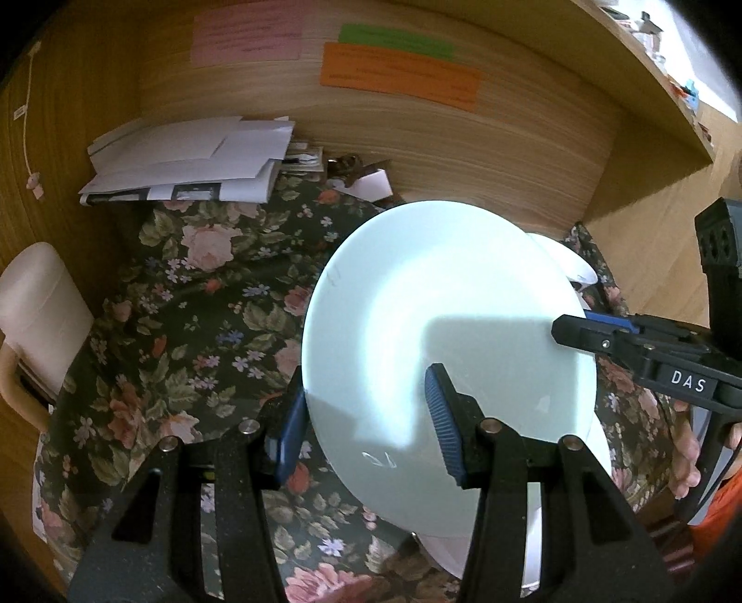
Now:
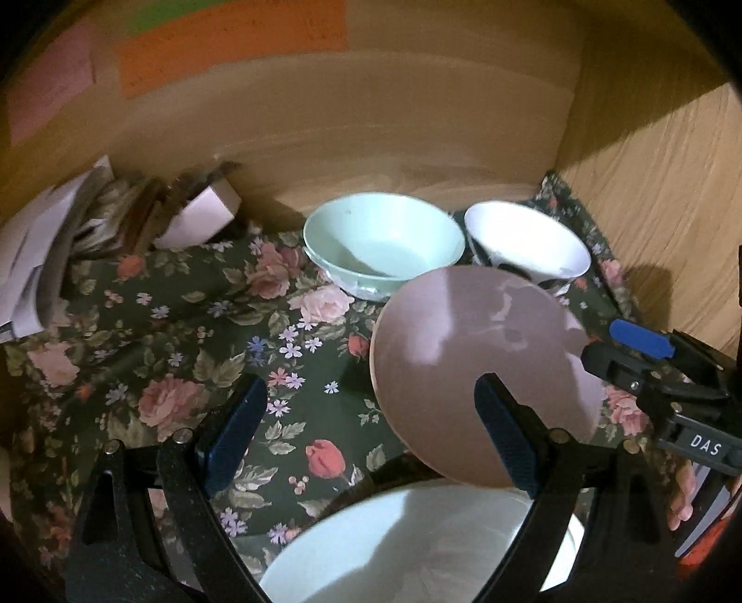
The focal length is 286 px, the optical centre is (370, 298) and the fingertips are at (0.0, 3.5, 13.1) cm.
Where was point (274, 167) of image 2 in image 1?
[410, 174]
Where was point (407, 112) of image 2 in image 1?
[498, 163]
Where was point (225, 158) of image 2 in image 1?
[383, 156]
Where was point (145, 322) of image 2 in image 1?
[316, 240]
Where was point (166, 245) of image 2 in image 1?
[351, 194]
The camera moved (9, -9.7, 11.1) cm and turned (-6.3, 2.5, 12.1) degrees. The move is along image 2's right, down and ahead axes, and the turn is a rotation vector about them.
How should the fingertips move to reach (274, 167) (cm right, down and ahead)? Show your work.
Same point in image 1: (410, 174)
Lens distortion: too large to triangulate
Estimated depth ~ 24.8 cm
Right of the camera ~ -9.4 cm
Down from the camera ~ -12.9 cm
From the fingertips = (right, down, depth) - fingertips = (-9.4, -12.9, 24.8) - (0.0, 3.5, 13.1) = (-9.4, -16.4, 11.7) cm
Would the fingertips close on that exact spot? no
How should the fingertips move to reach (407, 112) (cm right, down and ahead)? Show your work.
Same point in image 1: (498, 163)
Lens distortion: too large to triangulate
Estimated depth ~ 24.2 cm
Right of the camera ~ 3.8 cm
Down from the camera ~ -18.8 cm
From the fingertips = (right, down, depth) - fingertips = (3.8, -18.8, 24.2) - (0.0, 3.5, 13.1) = (3.8, -22.3, 11.1) cm
Would the fingertips close on that exact spot? no
